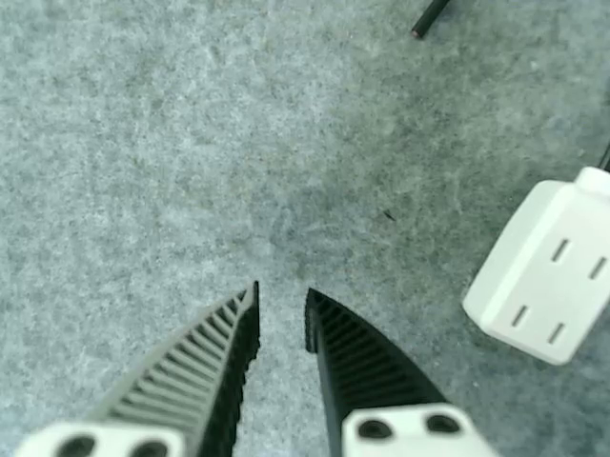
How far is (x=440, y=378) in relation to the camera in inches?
5.17

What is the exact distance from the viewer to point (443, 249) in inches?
5.00

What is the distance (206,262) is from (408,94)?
76 millimetres

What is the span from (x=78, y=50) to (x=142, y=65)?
0.019m

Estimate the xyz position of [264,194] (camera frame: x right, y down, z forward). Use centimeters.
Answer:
(-0.9, -0.9, 12.7)

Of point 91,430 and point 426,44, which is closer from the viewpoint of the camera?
point 91,430

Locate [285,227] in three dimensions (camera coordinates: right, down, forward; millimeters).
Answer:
(-3, 1, 128)

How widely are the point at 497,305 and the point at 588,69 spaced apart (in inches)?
2.78

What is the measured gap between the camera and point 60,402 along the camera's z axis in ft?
0.452

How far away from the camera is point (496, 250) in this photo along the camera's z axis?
122 millimetres

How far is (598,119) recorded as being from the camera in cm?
12.2

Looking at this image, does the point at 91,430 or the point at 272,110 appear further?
the point at 272,110

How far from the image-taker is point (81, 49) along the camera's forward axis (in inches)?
4.92

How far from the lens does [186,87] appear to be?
125 mm

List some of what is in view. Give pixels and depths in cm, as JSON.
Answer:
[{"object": "white outlet socket", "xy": [543, 276], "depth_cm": 10.9}]

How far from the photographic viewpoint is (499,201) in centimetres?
12.5

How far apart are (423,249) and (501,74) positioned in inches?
2.10
